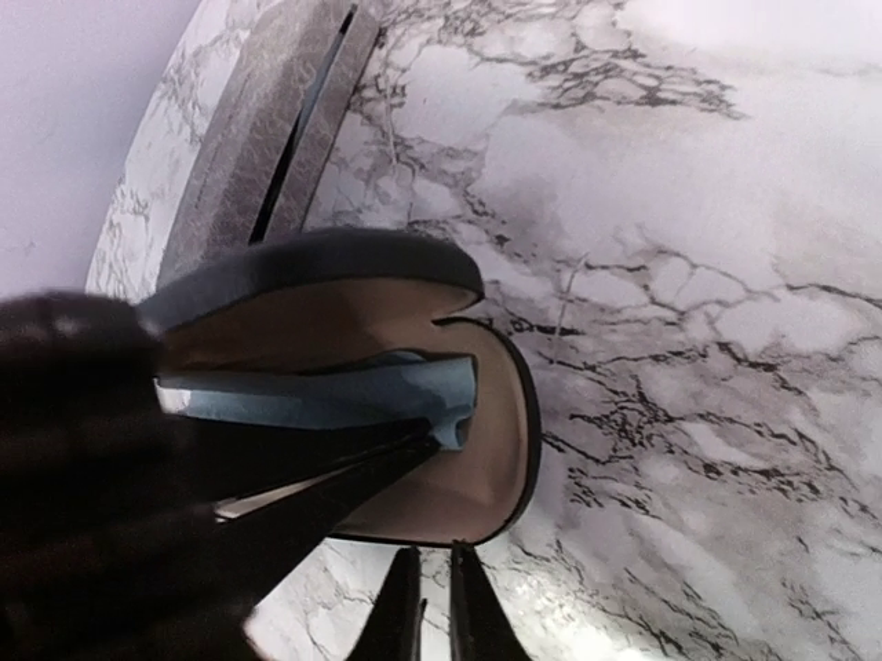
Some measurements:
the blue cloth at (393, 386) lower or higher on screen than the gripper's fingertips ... higher
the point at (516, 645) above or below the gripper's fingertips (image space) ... below
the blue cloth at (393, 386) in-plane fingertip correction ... left: 1.1 centimetres, up: 1.6 centimetres
